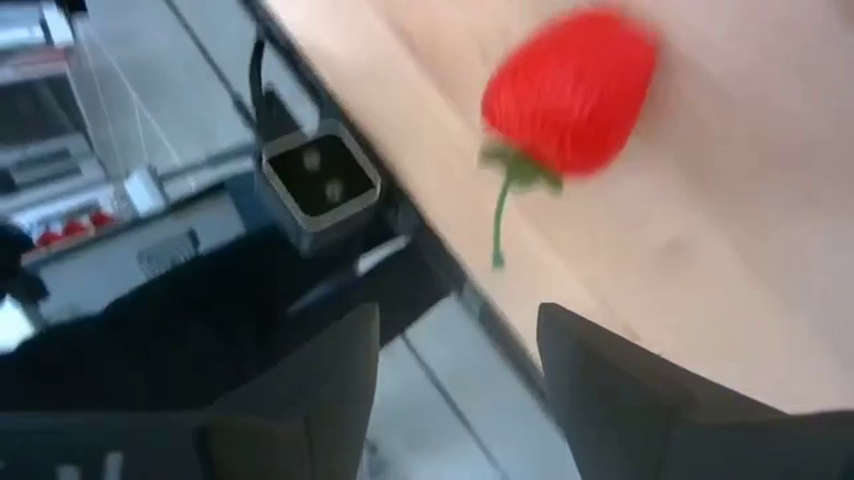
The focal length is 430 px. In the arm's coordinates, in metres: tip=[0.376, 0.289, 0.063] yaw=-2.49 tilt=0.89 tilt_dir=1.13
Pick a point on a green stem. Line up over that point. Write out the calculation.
Green stem: at (509, 175)
Spot straight below the gripper: (600, 212)
Offset right in the image ≈ -0.016 m
Offset up in the image ≈ 0.020 m
Image right, in the arm's axes = (cos(yaw), sin(yaw)) = (cos(-2.49), sin(-2.49)) = (-0.795, -0.606)
Image up, in the arm's axes = (-sin(yaw), cos(yaw)) = (0.606, -0.795)
Move = offset right × image right + offset up × image up = -0.016 × (-0.795, -0.606) + 0.020 × (0.606, -0.795) = (0.025, -0.006) m
Target = tip + move = (0.376, 0.289) + (0.025, -0.006) = (0.401, 0.283) m
Length of the move = √(0.025² + (-0.006)²) = 0.026 m
Lined up to begin with (within 0.02 m)? 0.026 ≥ 0.02, so no
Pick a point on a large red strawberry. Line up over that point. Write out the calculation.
Large red strawberry: at (567, 87)
Spot straight below the gripper: (600, 212)
Offset right in the image ≈ -0.010 m
Offset up in the image ≈ 0.045 m
Image right, in the arm's axes = (cos(yaw), sin(yaw)) = (cos(-2.49), sin(-2.49)) = (-0.795, -0.606)
Image up, in the arm's axes = (-sin(yaw), cos(yaw)) = (0.606, -0.795)
Move = offset right × image right + offset up × image up = -0.010 × (-0.795, -0.606) + 0.045 × (0.606, -0.795) = (0.035, -0.030) m
Target = tip + move = (0.376, 0.289) + (0.035, -0.030) = (0.411, 0.259) m
Length of the move = √(0.035² + (-0.030)²) = 0.046 m
Lined up to begin with (within 0.02 m)? 0.046 ≥ 0.02, so no
